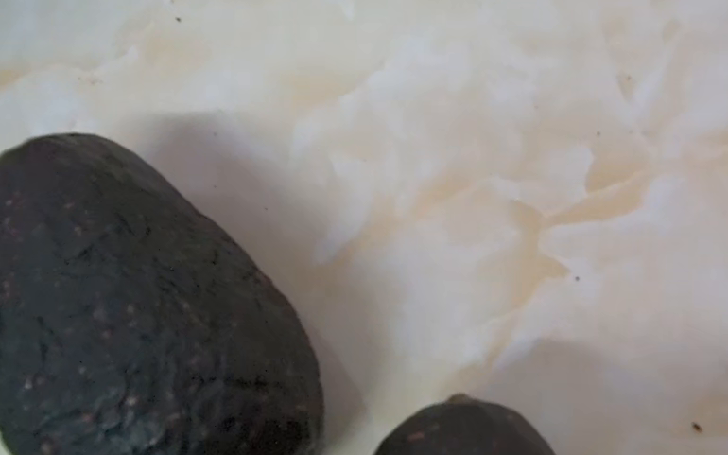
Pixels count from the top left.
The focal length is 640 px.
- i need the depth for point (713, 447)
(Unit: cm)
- 11.1cm.
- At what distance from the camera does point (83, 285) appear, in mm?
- 125mm.
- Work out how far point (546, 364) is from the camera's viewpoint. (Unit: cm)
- 12.9cm.
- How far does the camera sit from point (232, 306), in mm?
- 127mm.
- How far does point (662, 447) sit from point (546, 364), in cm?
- 2.8cm.
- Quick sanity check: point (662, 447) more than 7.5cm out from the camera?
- Yes.
